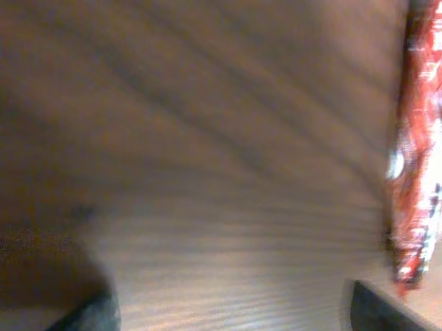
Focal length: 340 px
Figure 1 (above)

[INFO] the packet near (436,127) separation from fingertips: 149 millimetres.
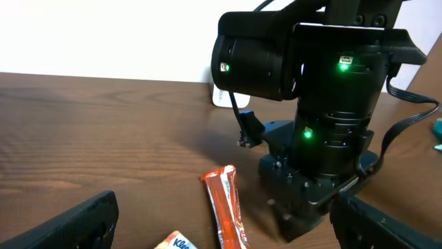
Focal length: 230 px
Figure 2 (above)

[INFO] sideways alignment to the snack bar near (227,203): Right by 7 millimetres.
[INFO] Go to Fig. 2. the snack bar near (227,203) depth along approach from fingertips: 136 millimetres.
